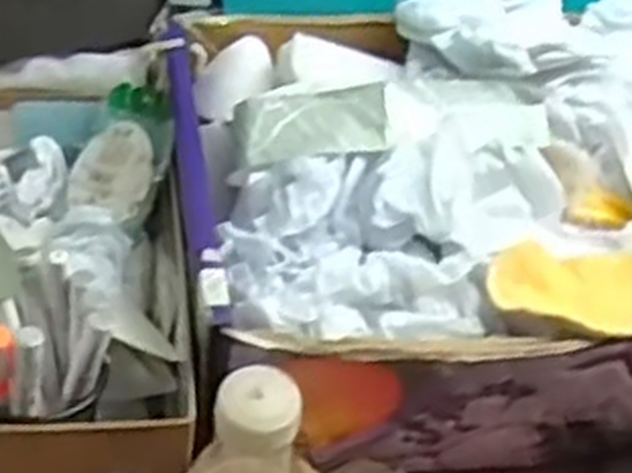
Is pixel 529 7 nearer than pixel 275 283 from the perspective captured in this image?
No

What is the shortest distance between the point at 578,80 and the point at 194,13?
0.267 m

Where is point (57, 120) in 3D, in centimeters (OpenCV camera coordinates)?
(-18.0, -8.1, 82.0)

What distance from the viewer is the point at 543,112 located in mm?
769

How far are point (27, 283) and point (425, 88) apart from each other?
0.289 m

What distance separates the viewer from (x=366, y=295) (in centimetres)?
67.9

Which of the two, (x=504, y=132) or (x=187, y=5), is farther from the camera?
(x=187, y=5)

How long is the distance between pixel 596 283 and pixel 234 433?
25.3 cm

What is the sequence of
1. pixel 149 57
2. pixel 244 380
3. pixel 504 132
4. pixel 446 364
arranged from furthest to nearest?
pixel 149 57 → pixel 504 132 → pixel 446 364 → pixel 244 380

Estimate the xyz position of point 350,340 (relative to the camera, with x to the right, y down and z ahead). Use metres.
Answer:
(0.018, 0.057, 0.654)

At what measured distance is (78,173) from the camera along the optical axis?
2.647 feet

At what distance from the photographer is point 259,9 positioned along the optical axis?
848 mm

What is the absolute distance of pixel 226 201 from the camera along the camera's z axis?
0.821 meters

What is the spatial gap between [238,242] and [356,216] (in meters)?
0.089

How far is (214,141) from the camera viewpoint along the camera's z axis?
84.8cm

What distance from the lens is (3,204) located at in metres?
0.796

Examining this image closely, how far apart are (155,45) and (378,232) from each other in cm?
22.2

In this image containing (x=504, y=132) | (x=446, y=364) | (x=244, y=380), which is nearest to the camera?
(x=244, y=380)

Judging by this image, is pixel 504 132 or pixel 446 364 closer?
pixel 446 364

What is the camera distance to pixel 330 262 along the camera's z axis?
2.370 ft

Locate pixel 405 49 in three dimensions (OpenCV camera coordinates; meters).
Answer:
(0.063, -0.133, 0.865)

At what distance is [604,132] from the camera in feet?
2.597

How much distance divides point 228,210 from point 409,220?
147mm
